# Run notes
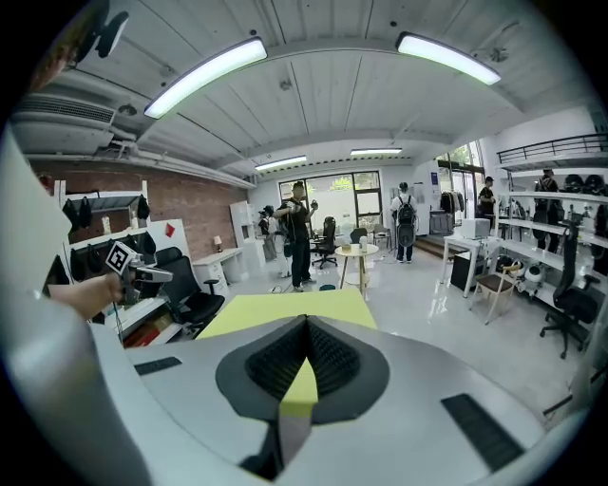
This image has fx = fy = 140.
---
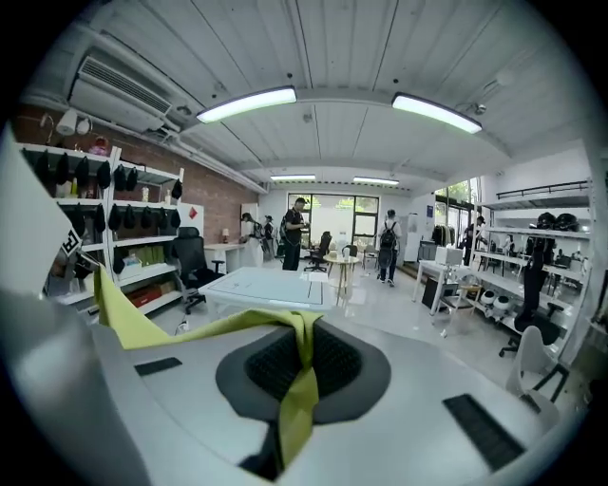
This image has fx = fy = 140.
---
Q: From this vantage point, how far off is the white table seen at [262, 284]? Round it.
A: 1.1 metres
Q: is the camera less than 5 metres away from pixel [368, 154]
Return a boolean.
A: true
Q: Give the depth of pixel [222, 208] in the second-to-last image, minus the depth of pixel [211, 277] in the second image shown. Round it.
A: 2.3 metres
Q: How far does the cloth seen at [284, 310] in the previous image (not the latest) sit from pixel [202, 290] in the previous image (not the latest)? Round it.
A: 3.1 metres
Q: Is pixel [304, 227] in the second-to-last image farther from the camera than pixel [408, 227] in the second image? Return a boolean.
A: false
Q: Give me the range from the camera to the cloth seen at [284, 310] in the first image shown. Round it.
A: 0.9 metres
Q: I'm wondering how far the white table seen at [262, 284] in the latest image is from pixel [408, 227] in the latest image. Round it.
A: 7.0 metres
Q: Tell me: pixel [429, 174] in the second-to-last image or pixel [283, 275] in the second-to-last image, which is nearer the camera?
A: pixel [283, 275] in the second-to-last image
